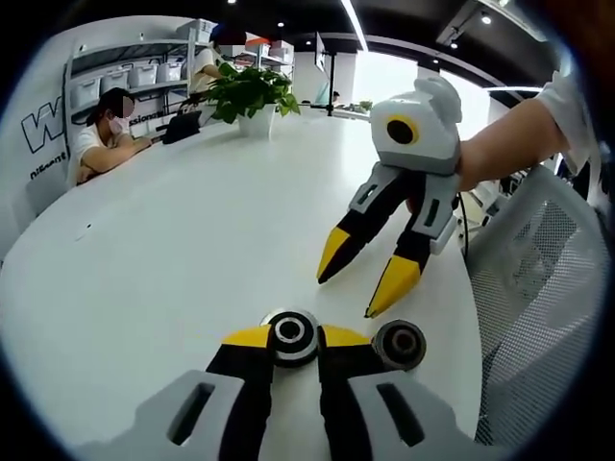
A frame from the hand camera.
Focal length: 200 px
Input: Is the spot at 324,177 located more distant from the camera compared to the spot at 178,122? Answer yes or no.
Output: no
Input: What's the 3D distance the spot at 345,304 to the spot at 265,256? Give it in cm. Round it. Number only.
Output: 9
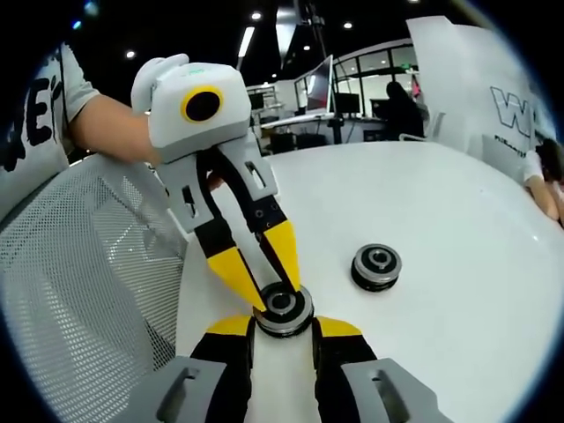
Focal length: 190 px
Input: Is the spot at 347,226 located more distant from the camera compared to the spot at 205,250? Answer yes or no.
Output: yes
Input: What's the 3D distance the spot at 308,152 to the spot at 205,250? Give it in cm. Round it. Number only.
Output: 52
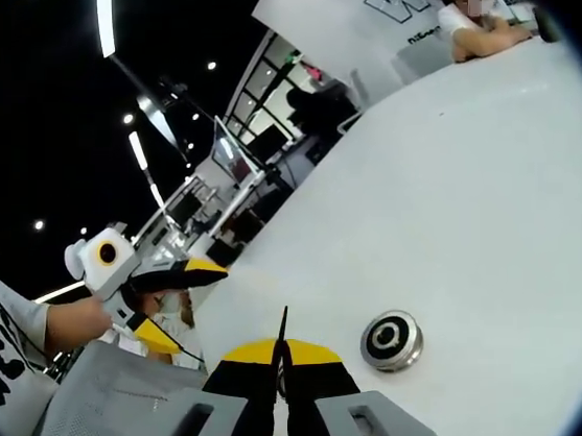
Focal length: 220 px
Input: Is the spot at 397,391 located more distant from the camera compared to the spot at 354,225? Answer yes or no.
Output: no
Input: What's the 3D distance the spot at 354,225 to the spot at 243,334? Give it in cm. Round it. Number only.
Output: 22
